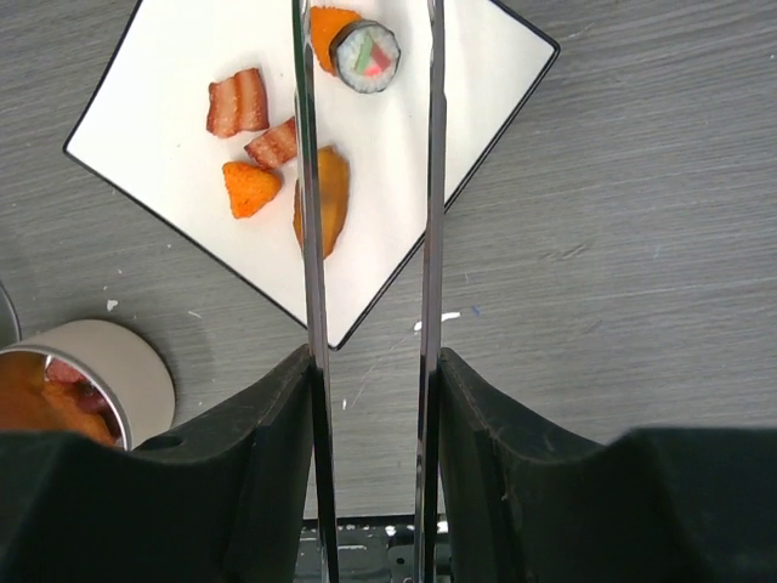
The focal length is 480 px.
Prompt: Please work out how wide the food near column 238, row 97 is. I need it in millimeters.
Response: 34

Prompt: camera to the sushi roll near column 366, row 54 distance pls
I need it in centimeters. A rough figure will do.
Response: 25

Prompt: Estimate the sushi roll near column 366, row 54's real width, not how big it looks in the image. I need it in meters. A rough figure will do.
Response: 0.04

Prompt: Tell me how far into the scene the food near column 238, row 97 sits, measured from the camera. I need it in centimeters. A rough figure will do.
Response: 28

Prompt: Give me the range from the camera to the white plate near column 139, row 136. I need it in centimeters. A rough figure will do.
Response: 29

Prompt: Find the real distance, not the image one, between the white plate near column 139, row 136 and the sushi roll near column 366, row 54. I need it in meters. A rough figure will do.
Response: 0.15

